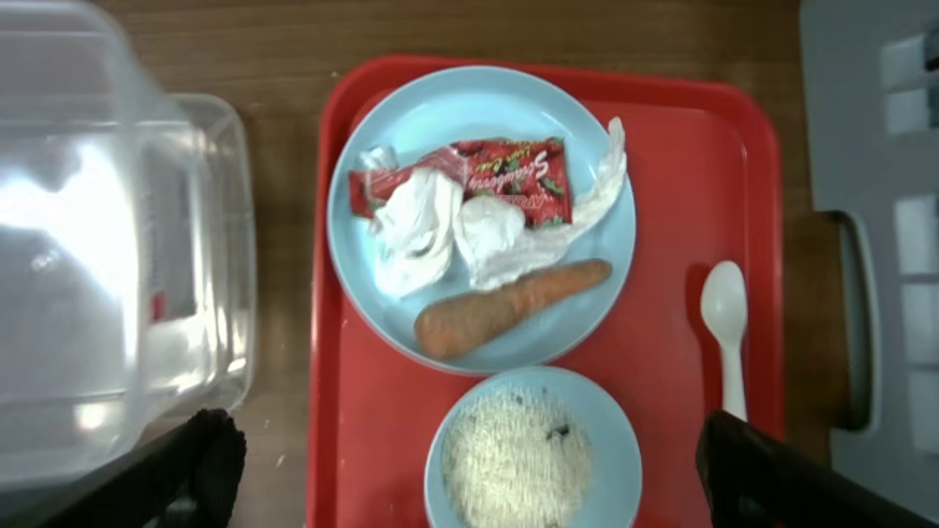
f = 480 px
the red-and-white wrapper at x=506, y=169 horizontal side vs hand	Right
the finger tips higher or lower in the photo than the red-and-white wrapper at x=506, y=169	Lower
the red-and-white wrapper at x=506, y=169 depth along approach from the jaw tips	0.210 m
